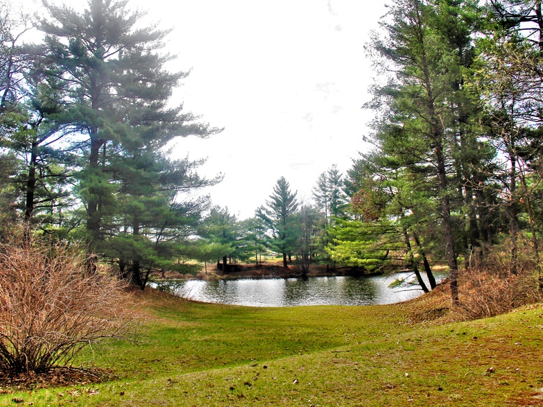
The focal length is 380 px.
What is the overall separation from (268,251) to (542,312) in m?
48.8

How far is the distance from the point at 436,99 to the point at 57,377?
13.6 m

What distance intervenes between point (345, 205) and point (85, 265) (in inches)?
1520

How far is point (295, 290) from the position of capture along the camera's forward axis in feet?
104

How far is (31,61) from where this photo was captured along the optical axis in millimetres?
16900

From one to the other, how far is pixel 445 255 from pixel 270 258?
44326mm

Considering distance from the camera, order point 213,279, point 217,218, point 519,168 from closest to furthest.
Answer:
point 519,168 < point 217,218 < point 213,279

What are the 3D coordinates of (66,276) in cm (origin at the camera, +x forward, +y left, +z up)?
(645, 362, -129)

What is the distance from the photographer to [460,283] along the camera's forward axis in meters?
14.9

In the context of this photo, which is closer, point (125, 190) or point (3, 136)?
point (3, 136)

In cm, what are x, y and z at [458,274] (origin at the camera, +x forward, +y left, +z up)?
(1306, -625, -237)

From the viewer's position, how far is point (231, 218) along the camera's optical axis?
5441 centimetres

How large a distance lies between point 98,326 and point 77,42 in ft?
51.0

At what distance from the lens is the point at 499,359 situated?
559cm

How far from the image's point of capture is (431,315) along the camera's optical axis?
14.2 meters

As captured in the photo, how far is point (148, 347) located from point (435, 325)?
25.1 feet

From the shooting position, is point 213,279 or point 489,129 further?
point 213,279

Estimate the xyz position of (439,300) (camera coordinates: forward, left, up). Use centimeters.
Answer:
(1688, -725, -421)

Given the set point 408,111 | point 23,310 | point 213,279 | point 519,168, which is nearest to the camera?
point 23,310

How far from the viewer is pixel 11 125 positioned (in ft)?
46.4

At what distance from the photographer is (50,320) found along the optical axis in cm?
593

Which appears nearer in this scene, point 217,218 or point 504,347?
point 504,347

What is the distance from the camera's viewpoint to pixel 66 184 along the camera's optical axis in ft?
62.8
